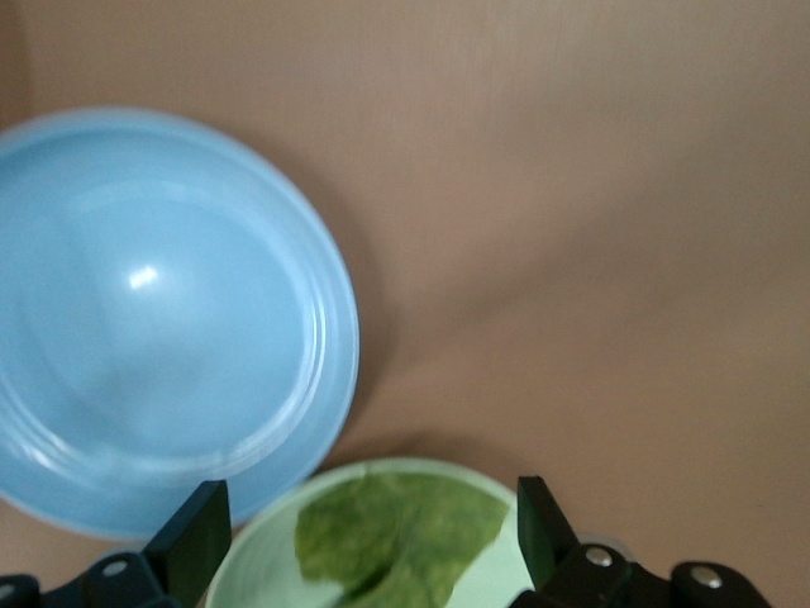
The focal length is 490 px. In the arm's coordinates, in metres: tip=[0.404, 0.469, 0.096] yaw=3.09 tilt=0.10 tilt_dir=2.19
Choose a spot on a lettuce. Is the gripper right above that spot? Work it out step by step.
Lettuce: pixel (406, 533)
Where the gripper would land: (373, 379)
Gap right in the image: about 0.015 m
Gap up in the image: about -0.083 m
Image right, in the arm's axes = (cos(yaw), sin(yaw)) = (cos(3.09), sin(3.09)) = (-0.999, 0.052)
Image up, in the arm's axes = (-sin(yaw), cos(yaw)) = (-0.052, -0.999)
Move = gap right * image right + gap up * image up = 0.015 * (-0.999, 0.052) + (-0.083) * (-0.052, -0.999) = (-0.011, 0.084) m
New position = tip + move = (0.404, 0.469) + (-0.011, 0.084) = (0.393, 0.553) m
Distance to move = sqrt((-0.011)^2 + 0.084^2) = 0.085 m
Lined up (within 0.02 m)? 0.085 >= 0.02, so no
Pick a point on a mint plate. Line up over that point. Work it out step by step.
Mint plate: pixel (260, 576)
Where the gripper would land: (373, 379)
Gap right in the image: about -0.066 m
Gap up in the image: about -0.106 m
Image right, in the arm's axes = (cos(yaw), sin(yaw)) = (cos(3.09), sin(3.09)) = (-0.999, 0.052)
Image up, in the arm's axes = (-sin(yaw), cos(yaw)) = (-0.052, -0.999)
Move = gap right * image right + gap up * image up = -0.066 * (-0.999, 0.052) + (-0.106) * (-0.052, -0.999) = (0.071, 0.102) m
New position = tip + move = (0.404, 0.469) + (0.071, 0.102) = (0.475, 0.571) m
Distance to move = sqrt(0.071^2 + 0.102^2) = 0.124 m
Lined up before moving (within 0.02 m)? 0.124 >= 0.02, so no
